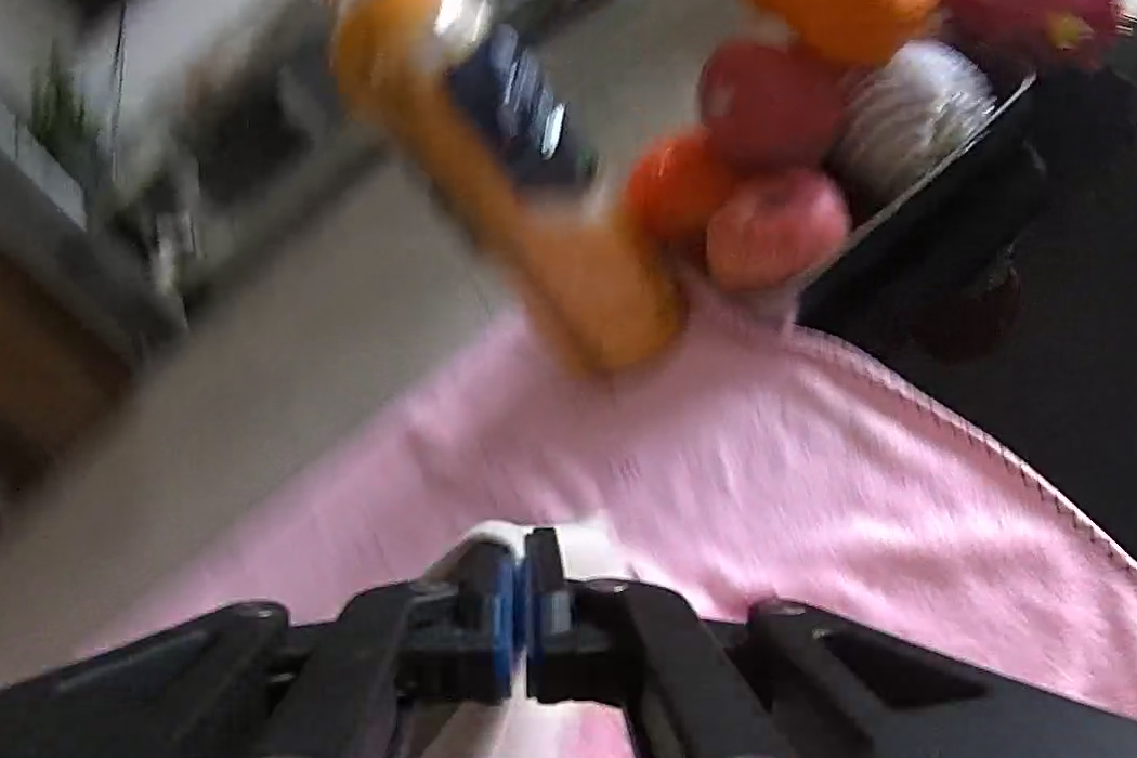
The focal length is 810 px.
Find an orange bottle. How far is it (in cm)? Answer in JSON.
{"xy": [422, 55], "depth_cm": 36.8}
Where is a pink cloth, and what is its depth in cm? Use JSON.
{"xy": [766, 460], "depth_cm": 39.2}
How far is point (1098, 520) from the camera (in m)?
0.264
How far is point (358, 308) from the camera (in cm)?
176.0
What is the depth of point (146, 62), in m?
2.098
